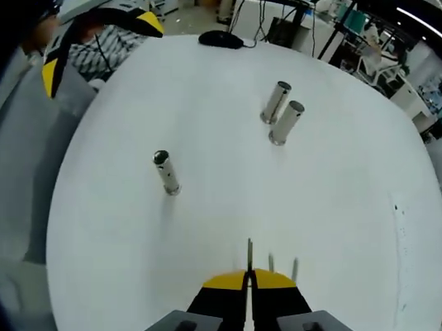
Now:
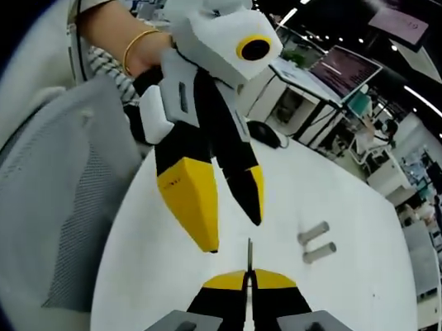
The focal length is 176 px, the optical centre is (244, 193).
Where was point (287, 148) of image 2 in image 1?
[254, 47]
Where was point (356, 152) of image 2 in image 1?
[365, 73]
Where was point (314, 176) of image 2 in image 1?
[292, 67]
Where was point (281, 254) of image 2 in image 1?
[235, 134]
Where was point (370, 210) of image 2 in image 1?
[380, 110]
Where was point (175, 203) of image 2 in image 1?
moved
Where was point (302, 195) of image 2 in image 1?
[273, 80]
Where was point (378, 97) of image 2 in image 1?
[382, 25]
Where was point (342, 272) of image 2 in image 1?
[342, 165]
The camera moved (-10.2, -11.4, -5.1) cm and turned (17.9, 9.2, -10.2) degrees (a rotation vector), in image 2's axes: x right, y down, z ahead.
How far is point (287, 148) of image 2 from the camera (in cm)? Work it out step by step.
Match in image 1: (254, 47)
Lens distortion: too large to triangulate
Depth ≈ 48.7 cm
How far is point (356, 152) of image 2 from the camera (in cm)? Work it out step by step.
Match in image 1: (365, 73)
Lens distortion: too large to triangulate
Depth ≈ 194.1 cm
